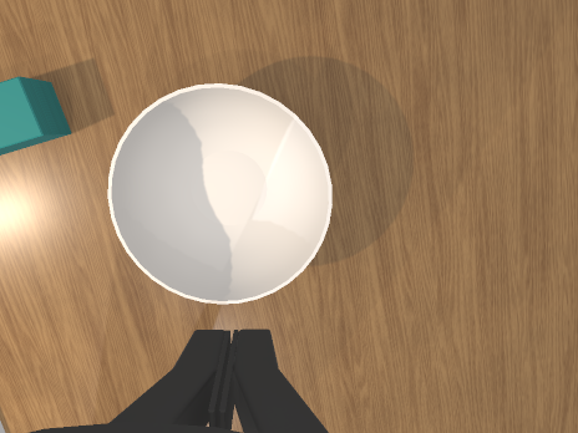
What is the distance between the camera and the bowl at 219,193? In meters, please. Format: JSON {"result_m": 0.383}
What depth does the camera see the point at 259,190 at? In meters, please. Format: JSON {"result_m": 0.384}
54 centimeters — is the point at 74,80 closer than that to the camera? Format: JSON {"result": true}
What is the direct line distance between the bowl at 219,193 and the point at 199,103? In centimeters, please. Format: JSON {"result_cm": 9.0}
